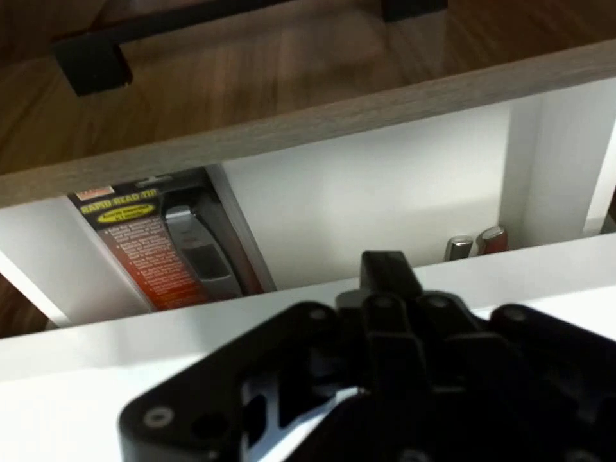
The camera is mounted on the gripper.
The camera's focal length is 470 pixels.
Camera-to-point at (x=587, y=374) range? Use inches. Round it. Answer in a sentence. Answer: In this image, the depth of the point at (x=587, y=374) is roughly 4 inches.
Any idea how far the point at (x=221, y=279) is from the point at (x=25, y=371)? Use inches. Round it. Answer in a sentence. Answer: The point at (x=25, y=371) lies at a distance from the point at (x=221, y=279) of about 6 inches.
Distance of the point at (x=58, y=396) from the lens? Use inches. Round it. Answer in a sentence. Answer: The z-distance from the camera to the point at (x=58, y=396) is 11 inches.
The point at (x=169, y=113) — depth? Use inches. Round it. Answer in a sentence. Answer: In this image, the depth of the point at (x=169, y=113) is roughly 9 inches.
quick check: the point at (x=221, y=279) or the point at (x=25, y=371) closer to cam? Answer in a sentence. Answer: Between the point at (x=25, y=371) and the point at (x=221, y=279), the nearer to the camera turns out to be the point at (x=25, y=371).
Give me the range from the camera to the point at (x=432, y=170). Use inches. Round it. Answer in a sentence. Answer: By my estimate, the point at (x=432, y=170) is 15 inches from the camera.
